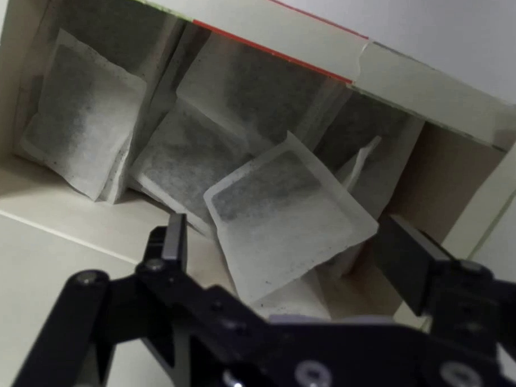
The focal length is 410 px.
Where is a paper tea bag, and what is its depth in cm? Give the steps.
Position in the image: (291, 219)
Opposite edges: (225, 254), (337, 180)
Span in pixels = √((337 − 225)² + (254 − 180)²) = 134 px
Real span ≈ 6.6 cm
Depth = focal length × real span / span in pixels = 410 × 6.6 / 134 = 20.2 cm
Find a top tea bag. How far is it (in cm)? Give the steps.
Position in the image: (261, 95)
Opposite edges: (186, 72), (325, 129)
Span in pixels = √((325 − 186)² + (129 − 72)²) = 150 px
Real span ≈ 8.7 cm
Depth = focal length × real span / span in pixels = 410 × 8.7 / 150 = 23.8 cm
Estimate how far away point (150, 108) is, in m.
0.247
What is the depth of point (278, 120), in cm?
23.5
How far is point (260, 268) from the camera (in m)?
0.194
